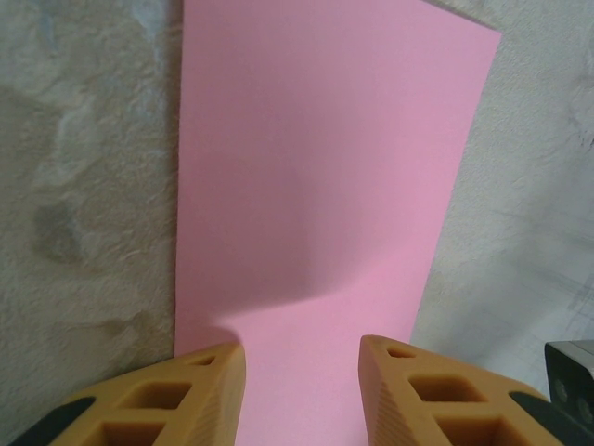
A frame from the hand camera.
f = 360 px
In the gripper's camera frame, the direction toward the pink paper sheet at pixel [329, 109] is up.
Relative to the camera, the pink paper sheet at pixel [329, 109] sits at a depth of 3 in.
